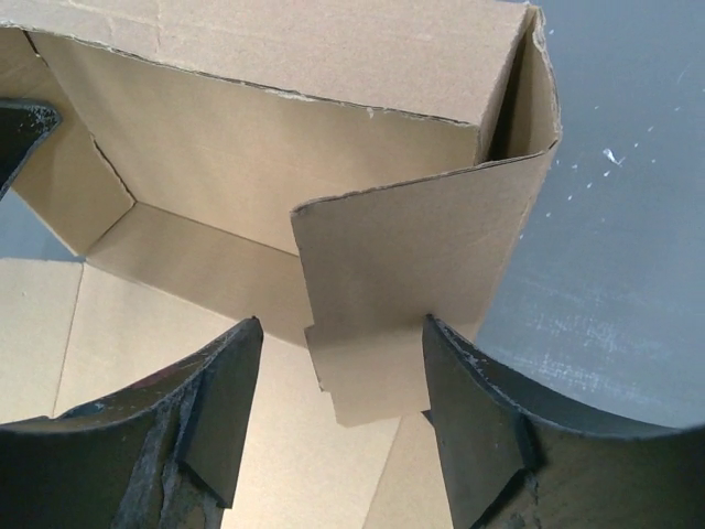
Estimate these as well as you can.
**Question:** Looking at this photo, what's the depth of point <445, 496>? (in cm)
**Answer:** 26.4 cm

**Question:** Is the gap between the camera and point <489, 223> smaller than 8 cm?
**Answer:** no

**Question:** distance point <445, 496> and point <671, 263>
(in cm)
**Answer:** 19.1 cm

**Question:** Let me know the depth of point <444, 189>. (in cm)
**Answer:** 11.2 cm

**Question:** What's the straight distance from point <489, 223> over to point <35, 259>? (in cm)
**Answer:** 36.5 cm

